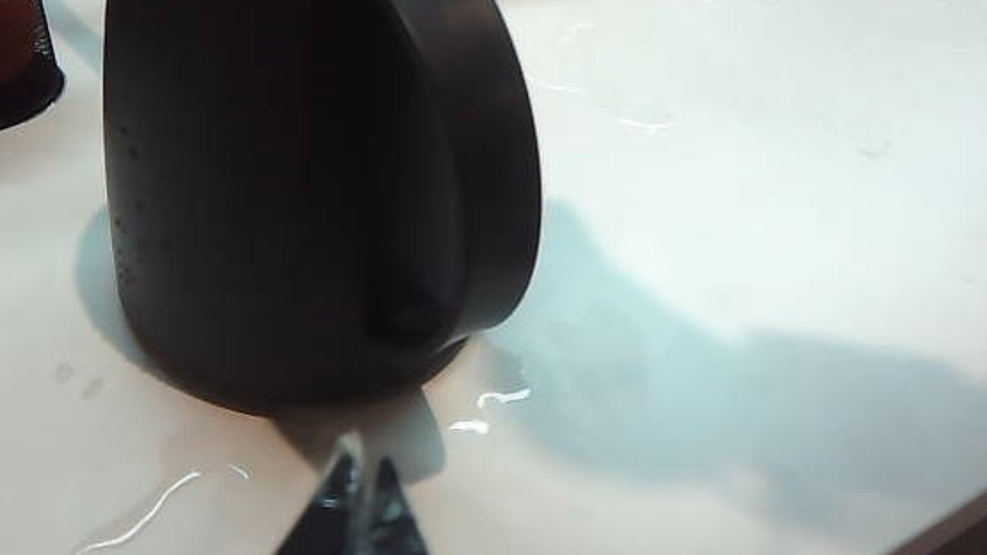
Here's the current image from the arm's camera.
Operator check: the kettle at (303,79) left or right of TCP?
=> left
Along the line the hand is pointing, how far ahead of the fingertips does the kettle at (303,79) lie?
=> 11.7 centimetres
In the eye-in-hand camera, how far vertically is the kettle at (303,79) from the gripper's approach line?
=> up 0.3 centimetres
